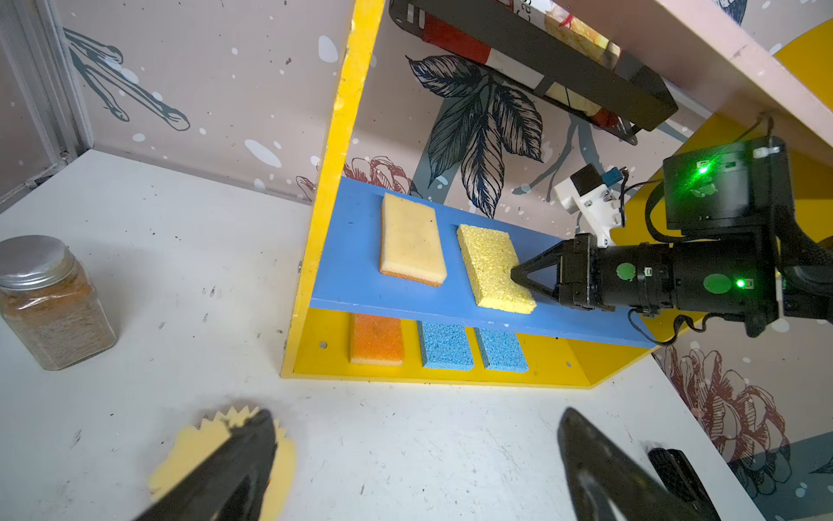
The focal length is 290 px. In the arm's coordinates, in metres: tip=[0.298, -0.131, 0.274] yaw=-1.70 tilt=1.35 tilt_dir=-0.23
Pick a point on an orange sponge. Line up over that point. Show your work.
Orange sponge: pixel (377, 348)
Spot straight below the gripper: below the picture
Gap right in the picture: about 0.048 m
Gap up in the picture: about 0.177 m
Picture right, in the arm's axes = (cos(yaw), sin(yaw)) = (cos(-1.70), sin(-1.70)) = (-0.129, -0.992)
Picture up, in the arm's axes = (-sin(yaw), cos(yaw)) = (0.992, -0.129)
Move = gap right * picture right + gap up * picture up = 0.048 * (-0.129, -0.992) + 0.177 * (0.992, -0.129) = (0.169, -0.070) m
New position = tip + move = (0.298, -0.131) + (0.169, -0.070) = (0.467, -0.201) m
Length of the move = sqrt(0.169^2 + (-0.070)^2) = 0.183 m
Lined up already (within 0.02 m)? 0.183 >= 0.02, so no
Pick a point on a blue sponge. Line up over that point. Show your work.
Blue sponge: pixel (444, 341)
Spot straight below the gripper: below the picture
Gap right in the picture: about 0.147 m
Gap up in the picture: about 0.212 m
Picture right, in the arm's axes = (cos(yaw), sin(yaw)) = (cos(-1.70), sin(-1.70)) = (-0.129, -0.992)
Picture up, in the arm's axes = (-sin(yaw), cos(yaw)) = (0.992, -0.129)
Move = gap right * picture right + gap up * picture up = 0.147 * (-0.129, -0.992) + 0.212 * (0.992, -0.129) = (0.191, -0.173) m
New position = tip + move = (0.298, -0.131) + (0.191, -0.173) = (0.489, -0.304) m
Length of the move = sqrt(0.191^2 + (-0.173)^2) = 0.258 m
Lined up already (within 0.02 m)? 0.258 >= 0.02, so no
